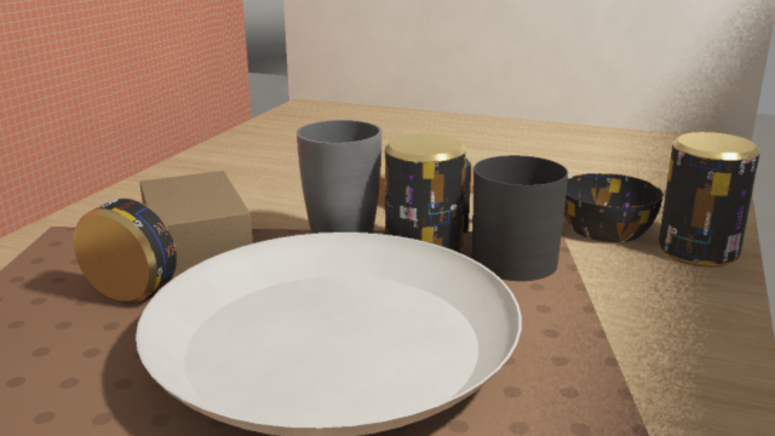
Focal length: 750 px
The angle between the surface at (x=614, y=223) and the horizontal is 76°.
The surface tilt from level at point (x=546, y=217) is 89°.
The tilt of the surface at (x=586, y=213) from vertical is 8°.
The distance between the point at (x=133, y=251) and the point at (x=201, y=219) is 2.9 inches.
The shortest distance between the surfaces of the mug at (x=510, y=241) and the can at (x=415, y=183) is 0.3 inches.
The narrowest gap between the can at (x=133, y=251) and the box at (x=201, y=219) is 0.4 inches.
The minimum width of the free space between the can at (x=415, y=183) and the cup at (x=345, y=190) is 0.2 inches.
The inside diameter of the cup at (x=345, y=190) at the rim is 2.9 inches.
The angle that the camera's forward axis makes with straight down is 67°.
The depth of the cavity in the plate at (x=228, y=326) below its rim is 1.2 inches.
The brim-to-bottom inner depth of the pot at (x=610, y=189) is 1.5 inches.
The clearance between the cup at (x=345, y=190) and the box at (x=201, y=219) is 2.2 inches.
